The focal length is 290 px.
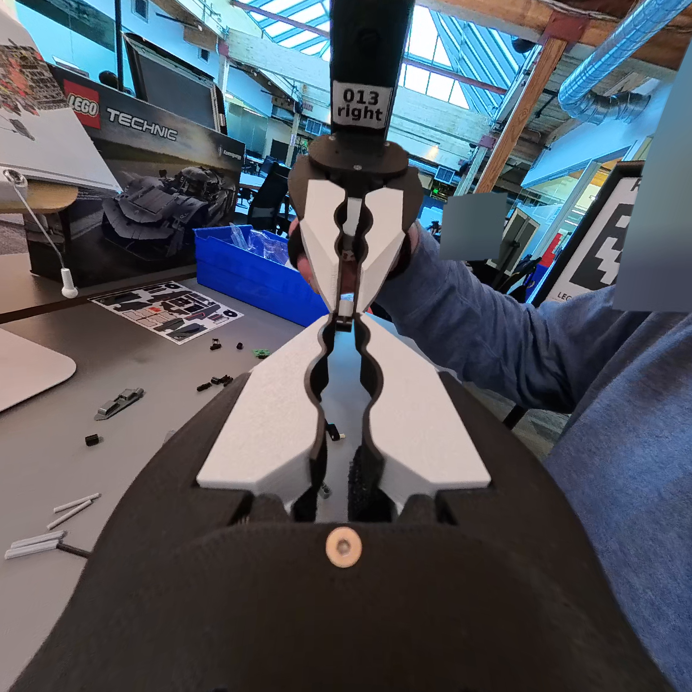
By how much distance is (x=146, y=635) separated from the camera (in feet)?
0.132

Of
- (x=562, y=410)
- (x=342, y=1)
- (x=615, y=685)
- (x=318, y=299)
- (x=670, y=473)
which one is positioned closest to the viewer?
(x=615, y=685)

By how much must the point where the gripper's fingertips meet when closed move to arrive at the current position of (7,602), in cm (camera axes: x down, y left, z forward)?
(15.8, 18.9, 1.0)

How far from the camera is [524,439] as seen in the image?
1891 mm

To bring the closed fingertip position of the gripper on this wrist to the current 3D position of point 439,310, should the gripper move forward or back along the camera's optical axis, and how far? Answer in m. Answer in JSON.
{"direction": "forward", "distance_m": 0.181}

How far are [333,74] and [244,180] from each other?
10.661 feet

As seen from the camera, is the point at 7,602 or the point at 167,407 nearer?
the point at 7,602

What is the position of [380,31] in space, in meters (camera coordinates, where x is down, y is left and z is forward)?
(-0.174, -0.019, 0.161)

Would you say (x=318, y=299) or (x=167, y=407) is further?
(x=318, y=299)

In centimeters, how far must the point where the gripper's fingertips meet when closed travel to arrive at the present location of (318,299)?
38.4

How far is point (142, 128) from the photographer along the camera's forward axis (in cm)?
42.3

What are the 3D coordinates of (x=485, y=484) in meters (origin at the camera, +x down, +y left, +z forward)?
(0.030, -0.030, 0.063)

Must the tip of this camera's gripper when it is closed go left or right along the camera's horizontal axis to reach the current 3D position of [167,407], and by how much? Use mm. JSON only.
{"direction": "left", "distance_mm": 189}

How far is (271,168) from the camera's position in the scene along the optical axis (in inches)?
83.91

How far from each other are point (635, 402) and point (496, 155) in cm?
412.8

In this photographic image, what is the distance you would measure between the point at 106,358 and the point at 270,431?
365mm

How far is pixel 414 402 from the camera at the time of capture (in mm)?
83

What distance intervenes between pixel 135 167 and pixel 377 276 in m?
0.489

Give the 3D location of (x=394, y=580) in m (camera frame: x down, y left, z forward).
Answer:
(0.037, -0.008, 0.045)

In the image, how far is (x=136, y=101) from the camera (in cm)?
40.1

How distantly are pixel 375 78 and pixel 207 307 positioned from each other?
0.430 metres

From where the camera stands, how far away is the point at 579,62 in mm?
3376

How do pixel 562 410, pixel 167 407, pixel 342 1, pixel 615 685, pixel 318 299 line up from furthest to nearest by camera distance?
pixel 318 299, pixel 562 410, pixel 167 407, pixel 342 1, pixel 615 685

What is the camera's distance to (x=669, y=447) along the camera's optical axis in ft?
0.649

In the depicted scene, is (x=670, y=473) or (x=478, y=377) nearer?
(x=670, y=473)

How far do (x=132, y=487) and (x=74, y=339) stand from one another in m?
0.396

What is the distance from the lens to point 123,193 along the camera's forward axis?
0.435 m
